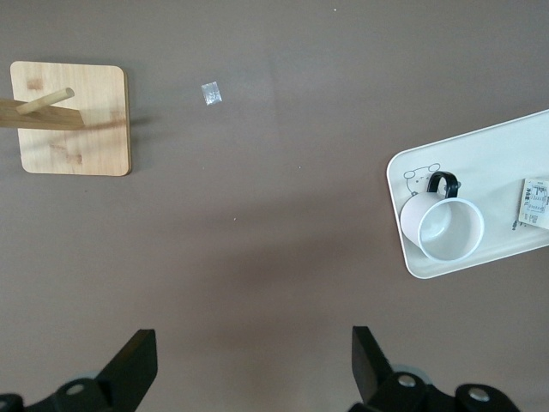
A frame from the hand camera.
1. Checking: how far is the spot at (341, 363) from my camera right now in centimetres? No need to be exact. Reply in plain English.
The camera sees the spot at (341, 363) at a depth of 59 cm.
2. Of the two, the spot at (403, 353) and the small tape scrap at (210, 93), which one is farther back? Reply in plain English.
Of the spot at (403, 353) and the small tape scrap at (210, 93), the more remote from the camera is the spot at (403, 353).
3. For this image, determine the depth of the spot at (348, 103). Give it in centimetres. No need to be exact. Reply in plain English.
The spot at (348, 103) appears at a camera distance of 50 cm.
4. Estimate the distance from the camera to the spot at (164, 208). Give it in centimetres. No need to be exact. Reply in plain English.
Seen from the camera, the spot at (164, 208) lies at a depth of 53 cm.
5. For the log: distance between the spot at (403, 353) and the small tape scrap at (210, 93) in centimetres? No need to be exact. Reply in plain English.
Between the spot at (403, 353) and the small tape scrap at (210, 93), the distance is 55 cm.
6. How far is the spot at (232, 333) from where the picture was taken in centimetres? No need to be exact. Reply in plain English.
From where the picture was taken, the spot at (232, 333) is about 57 cm away.
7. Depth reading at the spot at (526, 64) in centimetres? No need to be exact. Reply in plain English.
Relative to the camera, the spot at (526, 64) sits at a depth of 49 cm.
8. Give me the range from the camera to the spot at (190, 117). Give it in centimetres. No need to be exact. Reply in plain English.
Relative to the camera, the spot at (190, 117) sits at a depth of 50 cm.
